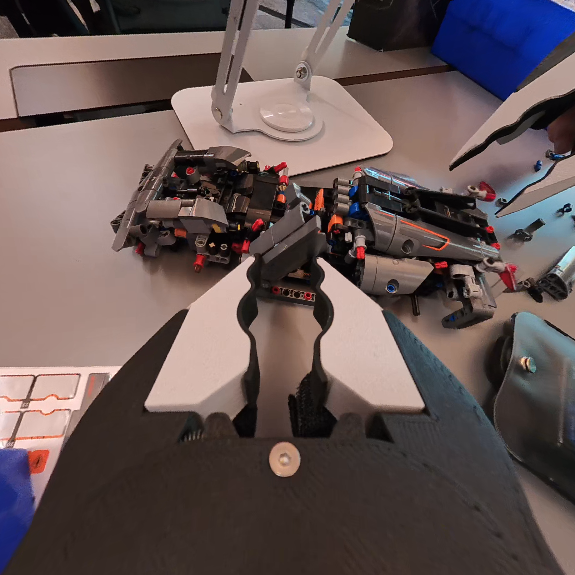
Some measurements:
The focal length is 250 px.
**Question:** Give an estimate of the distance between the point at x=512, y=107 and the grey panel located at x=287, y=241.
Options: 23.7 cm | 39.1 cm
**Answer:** 23.7 cm

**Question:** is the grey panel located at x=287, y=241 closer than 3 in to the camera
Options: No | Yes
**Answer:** No

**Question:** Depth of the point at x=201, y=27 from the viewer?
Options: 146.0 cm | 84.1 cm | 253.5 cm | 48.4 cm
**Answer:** 84.1 cm

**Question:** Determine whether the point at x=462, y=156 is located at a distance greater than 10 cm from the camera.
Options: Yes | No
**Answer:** Yes

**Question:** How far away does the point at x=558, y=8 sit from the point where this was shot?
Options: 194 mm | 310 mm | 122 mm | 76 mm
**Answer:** 310 mm

